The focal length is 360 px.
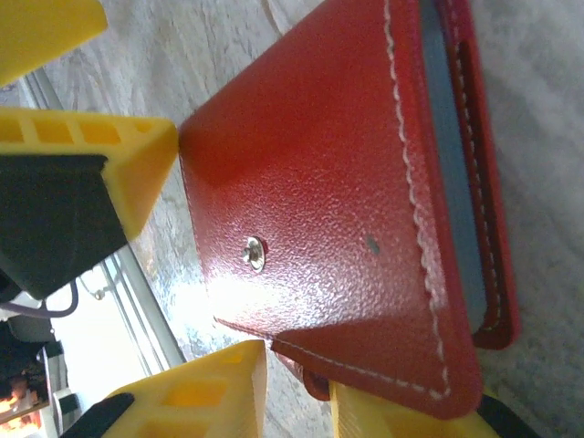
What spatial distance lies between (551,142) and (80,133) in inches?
4.35

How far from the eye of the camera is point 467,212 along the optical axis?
0.063 m

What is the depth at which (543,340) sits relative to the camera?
0.212 ft

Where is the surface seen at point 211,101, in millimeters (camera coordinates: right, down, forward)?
(-24, -35, 105)

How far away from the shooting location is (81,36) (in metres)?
0.174

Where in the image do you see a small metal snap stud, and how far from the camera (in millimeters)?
(255,252), 92 millimeters

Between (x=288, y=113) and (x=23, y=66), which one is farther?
(x=23, y=66)

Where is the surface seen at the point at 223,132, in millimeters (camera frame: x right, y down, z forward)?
(-20, -24, 100)

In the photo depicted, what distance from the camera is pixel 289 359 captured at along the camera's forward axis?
87 millimetres

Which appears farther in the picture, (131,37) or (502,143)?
(131,37)

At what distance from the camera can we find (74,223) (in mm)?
100

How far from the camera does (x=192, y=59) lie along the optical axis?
0.470 feet

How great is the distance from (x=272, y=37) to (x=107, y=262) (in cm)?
27.5

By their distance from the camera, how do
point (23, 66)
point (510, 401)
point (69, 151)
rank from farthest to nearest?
point (23, 66) > point (69, 151) > point (510, 401)

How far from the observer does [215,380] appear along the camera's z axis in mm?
71

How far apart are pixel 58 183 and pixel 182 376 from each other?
5.7cm

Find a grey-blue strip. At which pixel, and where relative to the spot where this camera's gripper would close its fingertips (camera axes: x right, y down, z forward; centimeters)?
(444,138), offset (2.4, -4.9, -3.4)

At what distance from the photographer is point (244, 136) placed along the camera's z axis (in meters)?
0.090

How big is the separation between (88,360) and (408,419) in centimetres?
55.4
